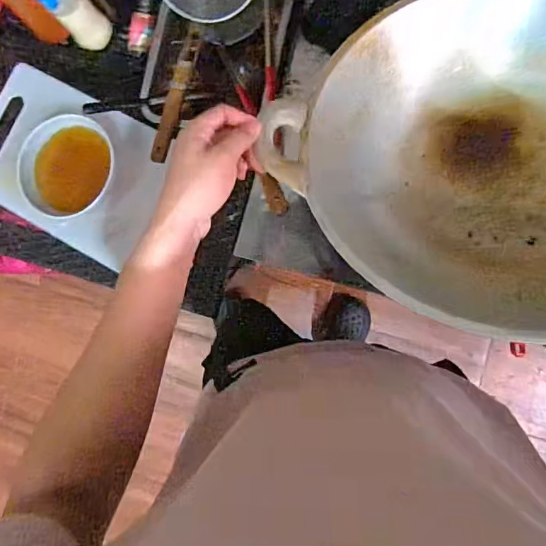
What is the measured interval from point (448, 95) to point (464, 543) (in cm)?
42.7

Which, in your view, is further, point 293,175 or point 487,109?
point 487,109

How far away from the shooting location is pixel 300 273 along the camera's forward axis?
4.659ft

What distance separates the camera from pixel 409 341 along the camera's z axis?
1420 millimetres

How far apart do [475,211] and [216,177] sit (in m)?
0.30

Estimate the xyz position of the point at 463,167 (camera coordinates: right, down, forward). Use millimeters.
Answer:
(215, -124, 531)

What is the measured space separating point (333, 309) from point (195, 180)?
1107 millimetres

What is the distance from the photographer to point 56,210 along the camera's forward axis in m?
0.76

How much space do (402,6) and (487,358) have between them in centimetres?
114.4

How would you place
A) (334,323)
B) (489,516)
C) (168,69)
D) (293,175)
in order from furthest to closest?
(334,323)
(168,69)
(293,175)
(489,516)

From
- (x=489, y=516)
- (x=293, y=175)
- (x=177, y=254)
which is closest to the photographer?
(x=489, y=516)

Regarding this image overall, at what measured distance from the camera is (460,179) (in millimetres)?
530

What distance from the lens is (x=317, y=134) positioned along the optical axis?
0.51m

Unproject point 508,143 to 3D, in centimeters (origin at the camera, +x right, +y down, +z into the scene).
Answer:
(25.8, -14.5, 51.6)

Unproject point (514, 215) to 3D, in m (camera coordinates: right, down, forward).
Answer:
(0.257, -0.065, 0.507)

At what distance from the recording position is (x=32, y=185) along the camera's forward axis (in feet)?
2.42

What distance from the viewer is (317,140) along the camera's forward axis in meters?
0.51

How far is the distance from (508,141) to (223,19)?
0.48 m

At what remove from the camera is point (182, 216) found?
1.241ft

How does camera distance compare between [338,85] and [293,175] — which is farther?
[338,85]

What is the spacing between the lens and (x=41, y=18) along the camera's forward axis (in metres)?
0.73

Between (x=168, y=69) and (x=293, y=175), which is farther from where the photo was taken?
(x=168, y=69)

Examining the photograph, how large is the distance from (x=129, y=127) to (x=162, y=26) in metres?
0.17
